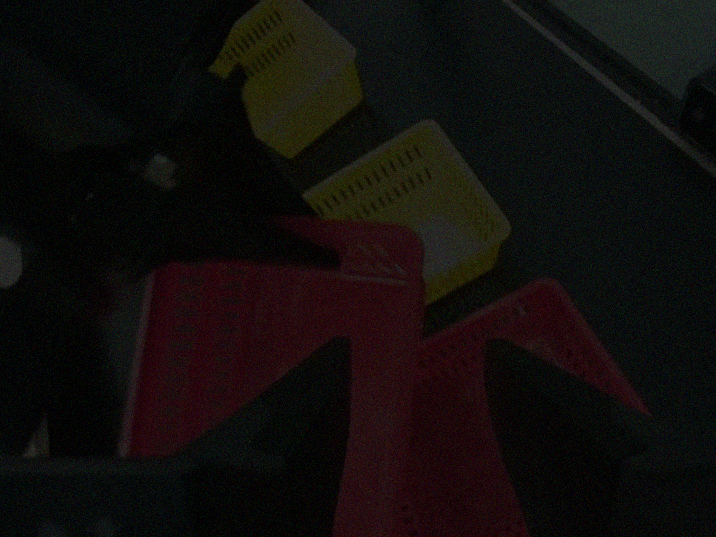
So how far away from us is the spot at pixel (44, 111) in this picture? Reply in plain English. 120 mm.
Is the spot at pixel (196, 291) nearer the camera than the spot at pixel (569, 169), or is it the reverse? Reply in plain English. The spot at pixel (196, 291), I think.
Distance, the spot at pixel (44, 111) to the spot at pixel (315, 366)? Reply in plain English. Roughly 94 mm.
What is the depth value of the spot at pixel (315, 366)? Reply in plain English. I'd say 88 mm.
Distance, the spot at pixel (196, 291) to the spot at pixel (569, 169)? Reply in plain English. ~280 mm
